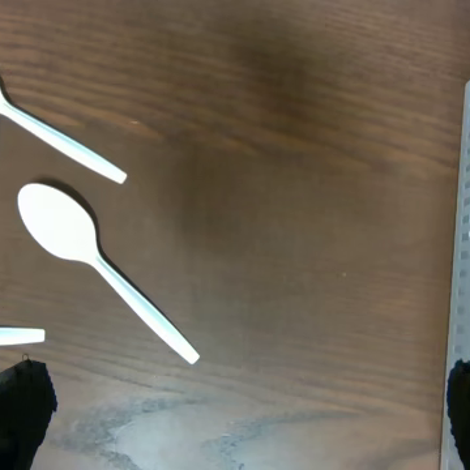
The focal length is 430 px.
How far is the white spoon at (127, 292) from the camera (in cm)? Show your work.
True size ≈ 17.4 cm
Edges: (23, 188), (197, 361)
Apparent size = √((197 − 23)² + (361 − 188)²) = 245 px
Distance from the camera = focal length × true size ÷ apparent size = 430 × 17.4 ÷ 245 = 30.5 cm
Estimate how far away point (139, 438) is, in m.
0.291
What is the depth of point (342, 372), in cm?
30.8
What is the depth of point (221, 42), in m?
0.332
